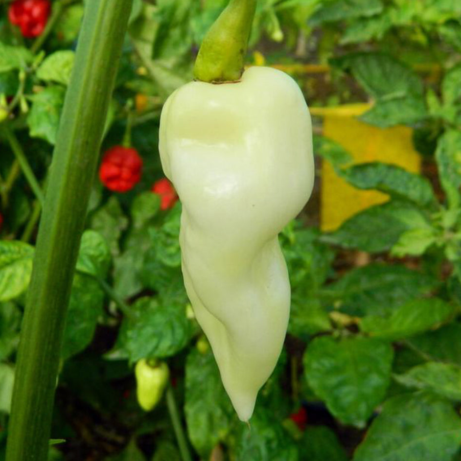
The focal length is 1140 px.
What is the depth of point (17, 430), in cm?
53.8
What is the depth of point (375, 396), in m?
0.706
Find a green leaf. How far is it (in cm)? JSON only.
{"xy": [377, 289], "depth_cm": 80.9}
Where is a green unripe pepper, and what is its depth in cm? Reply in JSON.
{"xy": [150, 382], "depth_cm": 68.6}
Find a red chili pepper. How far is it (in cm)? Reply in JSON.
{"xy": [121, 169], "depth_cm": 80.6}
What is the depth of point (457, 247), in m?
0.744
